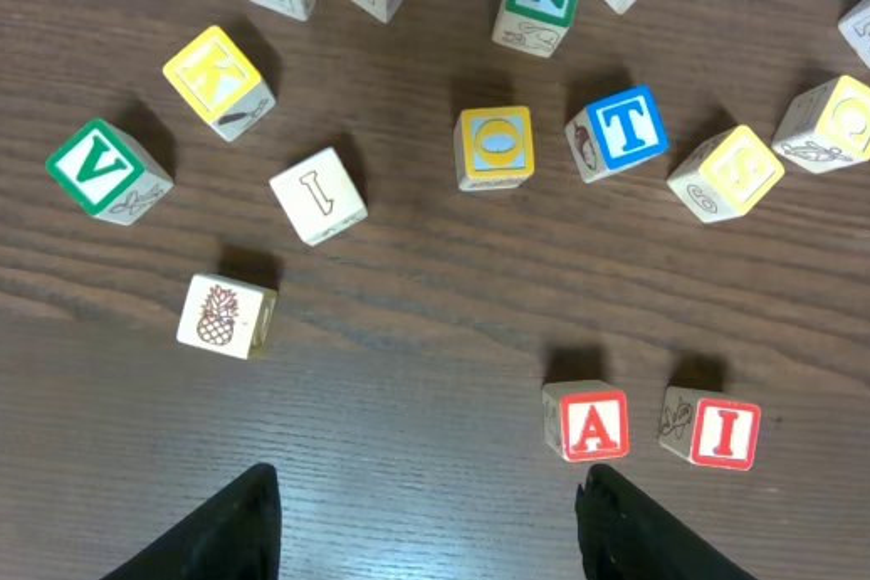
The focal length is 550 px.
Q1. If the arm must approach the cube seen at 729,174 from the side without crossing over the pineapple block seen at 229,305 in the image, should it come from the right or left?
A1. Right.

Q2. Scanning the photo from top to bottom, do you reach the cube seen at 729,174 after the pineapple block seen at 229,305?
A2. No.

Q3. In a left-right flipped copy of this picture, which side would the cube seen at 729,174 be on relative to the pineapple block seen at 229,305, left or right?
A3. Left.

